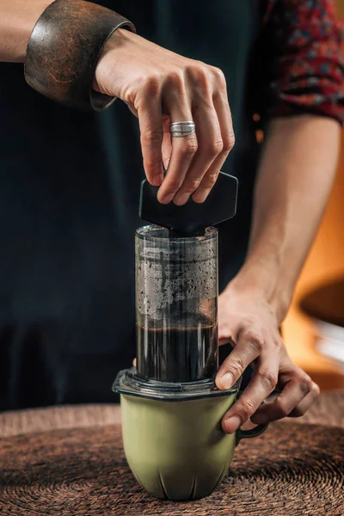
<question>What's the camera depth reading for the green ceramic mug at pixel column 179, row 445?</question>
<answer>Approx. 908 millimeters</answer>
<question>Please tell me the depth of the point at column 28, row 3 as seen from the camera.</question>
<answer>Approx. 940 millimeters</answer>
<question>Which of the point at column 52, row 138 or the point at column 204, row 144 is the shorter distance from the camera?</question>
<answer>The point at column 204, row 144</answer>
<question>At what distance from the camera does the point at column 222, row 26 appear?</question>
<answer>Approx. 1196 millimeters</answer>
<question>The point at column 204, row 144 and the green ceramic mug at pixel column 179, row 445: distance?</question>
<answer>Approx. 232 millimeters</answer>
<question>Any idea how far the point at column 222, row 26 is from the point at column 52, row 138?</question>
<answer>Approx. 208 millimeters</answer>
